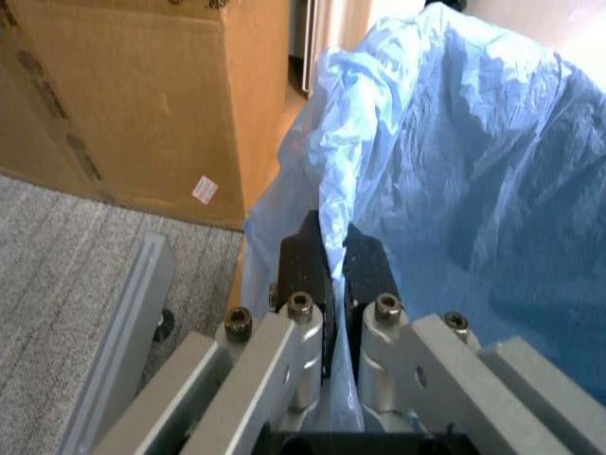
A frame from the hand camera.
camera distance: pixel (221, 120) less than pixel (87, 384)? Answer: No
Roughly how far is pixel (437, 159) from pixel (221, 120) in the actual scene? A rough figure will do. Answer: 29 centimetres
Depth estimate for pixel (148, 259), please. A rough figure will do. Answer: 41 centimetres
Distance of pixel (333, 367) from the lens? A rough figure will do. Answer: 10 centimetres
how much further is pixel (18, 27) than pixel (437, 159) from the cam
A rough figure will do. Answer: 16 centimetres
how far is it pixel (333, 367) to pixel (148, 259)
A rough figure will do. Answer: 38 centimetres
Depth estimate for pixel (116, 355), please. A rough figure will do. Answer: 36 centimetres
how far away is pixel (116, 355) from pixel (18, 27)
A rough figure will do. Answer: 31 centimetres
